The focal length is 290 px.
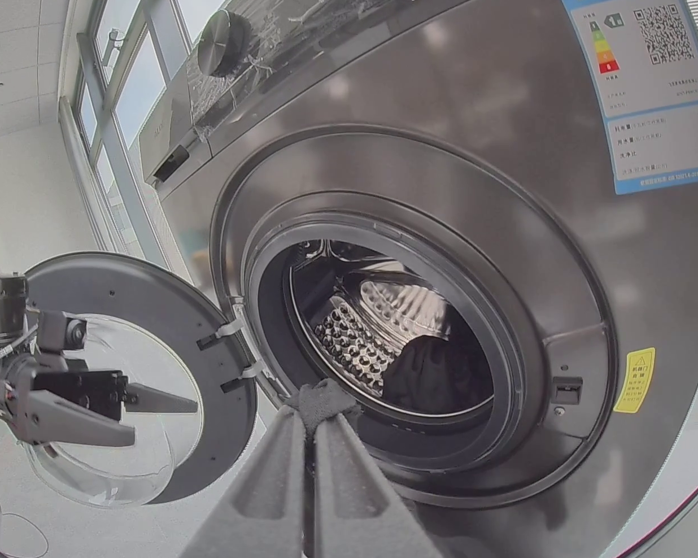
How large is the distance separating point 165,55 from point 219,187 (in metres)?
1.36

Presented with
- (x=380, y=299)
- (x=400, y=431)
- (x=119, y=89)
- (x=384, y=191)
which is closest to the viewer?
(x=384, y=191)

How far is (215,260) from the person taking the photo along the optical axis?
373mm

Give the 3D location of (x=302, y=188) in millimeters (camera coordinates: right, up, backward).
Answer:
(-39, 77, -240)

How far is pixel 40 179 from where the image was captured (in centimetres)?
225.2

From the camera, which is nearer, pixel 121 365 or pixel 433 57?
pixel 433 57

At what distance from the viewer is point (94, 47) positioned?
1565mm

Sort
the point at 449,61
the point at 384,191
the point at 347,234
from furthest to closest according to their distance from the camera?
the point at 347,234 > the point at 384,191 > the point at 449,61

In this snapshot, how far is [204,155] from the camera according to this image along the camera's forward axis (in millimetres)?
276

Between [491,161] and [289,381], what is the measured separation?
37.3 cm

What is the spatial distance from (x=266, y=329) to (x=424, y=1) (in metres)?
0.38

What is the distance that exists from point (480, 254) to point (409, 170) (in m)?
0.07

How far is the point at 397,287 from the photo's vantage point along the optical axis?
59.7cm

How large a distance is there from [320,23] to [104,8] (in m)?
2.96

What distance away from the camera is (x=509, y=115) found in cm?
13.1

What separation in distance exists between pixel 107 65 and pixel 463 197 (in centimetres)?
282.5

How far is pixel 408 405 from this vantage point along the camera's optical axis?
44.6 centimetres

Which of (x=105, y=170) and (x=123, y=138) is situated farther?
(x=105, y=170)

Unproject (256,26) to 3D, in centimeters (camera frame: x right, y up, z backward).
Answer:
(-6.5, 19.4, -16.8)

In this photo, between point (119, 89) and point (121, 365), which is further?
point (119, 89)

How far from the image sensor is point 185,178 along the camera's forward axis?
32.0 centimetres

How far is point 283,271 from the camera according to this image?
14.94 inches

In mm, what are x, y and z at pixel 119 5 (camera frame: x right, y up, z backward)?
(-1581, 1963, -1140)
